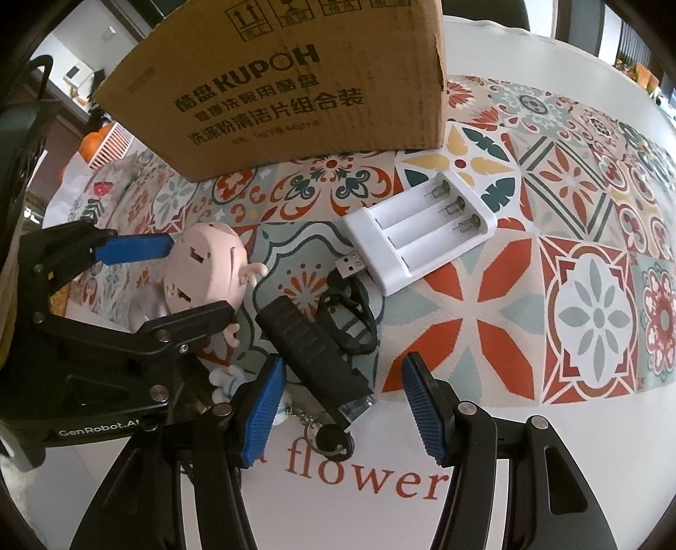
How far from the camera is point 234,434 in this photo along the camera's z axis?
0.065 m

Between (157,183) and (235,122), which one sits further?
(157,183)

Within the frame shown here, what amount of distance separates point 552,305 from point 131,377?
196 millimetres

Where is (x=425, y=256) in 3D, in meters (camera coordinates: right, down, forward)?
(0.041, -0.017, 0.123)

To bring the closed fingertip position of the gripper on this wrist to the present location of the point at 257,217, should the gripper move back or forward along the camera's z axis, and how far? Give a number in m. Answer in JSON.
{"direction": "forward", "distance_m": 0.047}

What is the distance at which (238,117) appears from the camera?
0.439 ft

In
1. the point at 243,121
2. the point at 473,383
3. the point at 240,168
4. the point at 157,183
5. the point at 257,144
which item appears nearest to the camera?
the point at 473,383

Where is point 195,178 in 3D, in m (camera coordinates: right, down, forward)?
(-0.140, -0.108, 0.204)

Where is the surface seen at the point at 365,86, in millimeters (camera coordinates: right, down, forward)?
(13, -110, 108)

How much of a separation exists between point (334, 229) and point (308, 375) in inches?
3.49

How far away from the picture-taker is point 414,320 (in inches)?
5.09

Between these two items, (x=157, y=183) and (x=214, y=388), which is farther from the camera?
(x=157, y=183)

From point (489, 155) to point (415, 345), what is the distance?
14.0cm

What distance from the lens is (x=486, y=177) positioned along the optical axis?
139 millimetres

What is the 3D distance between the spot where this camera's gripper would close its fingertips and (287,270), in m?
0.066

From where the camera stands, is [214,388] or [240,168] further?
[240,168]

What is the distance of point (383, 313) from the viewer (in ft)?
0.441

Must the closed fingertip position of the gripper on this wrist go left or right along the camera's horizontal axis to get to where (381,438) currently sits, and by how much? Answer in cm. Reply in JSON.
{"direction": "right", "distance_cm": 1.9}

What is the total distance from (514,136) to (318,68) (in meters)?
0.152

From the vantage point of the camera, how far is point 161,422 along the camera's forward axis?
64 millimetres

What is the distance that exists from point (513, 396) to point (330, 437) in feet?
0.318

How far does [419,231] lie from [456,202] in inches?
1.16

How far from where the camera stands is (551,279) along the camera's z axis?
0.112 m

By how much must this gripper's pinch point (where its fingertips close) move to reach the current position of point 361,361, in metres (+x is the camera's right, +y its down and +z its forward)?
(0.009, 0.000, 0.001)

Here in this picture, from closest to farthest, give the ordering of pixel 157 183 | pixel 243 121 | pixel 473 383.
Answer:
pixel 473 383
pixel 243 121
pixel 157 183

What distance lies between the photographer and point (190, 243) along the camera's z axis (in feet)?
0.438

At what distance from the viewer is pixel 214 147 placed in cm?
16.3
